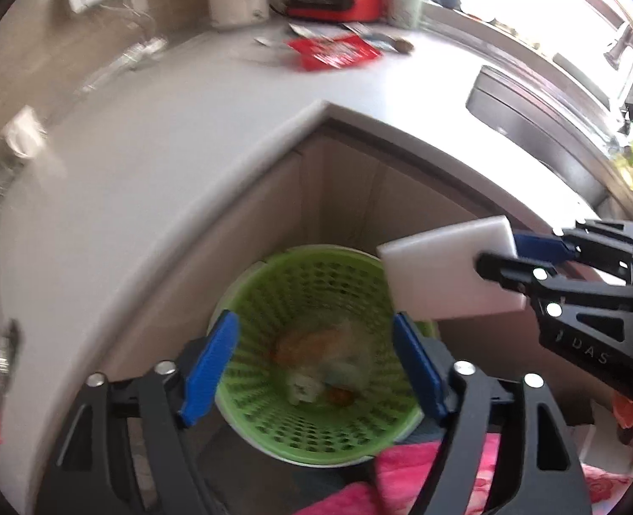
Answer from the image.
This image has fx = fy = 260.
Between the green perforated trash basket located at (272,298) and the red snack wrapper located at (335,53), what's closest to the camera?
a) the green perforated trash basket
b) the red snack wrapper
b)
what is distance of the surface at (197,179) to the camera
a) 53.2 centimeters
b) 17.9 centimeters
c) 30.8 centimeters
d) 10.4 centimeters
b)
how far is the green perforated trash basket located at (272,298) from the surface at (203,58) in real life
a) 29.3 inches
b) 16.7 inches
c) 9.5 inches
b)
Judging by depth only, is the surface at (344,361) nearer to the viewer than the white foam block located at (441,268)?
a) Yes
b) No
b)
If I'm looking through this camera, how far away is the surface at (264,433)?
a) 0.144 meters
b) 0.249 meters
b)
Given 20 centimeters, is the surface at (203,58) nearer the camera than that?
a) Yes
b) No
b)
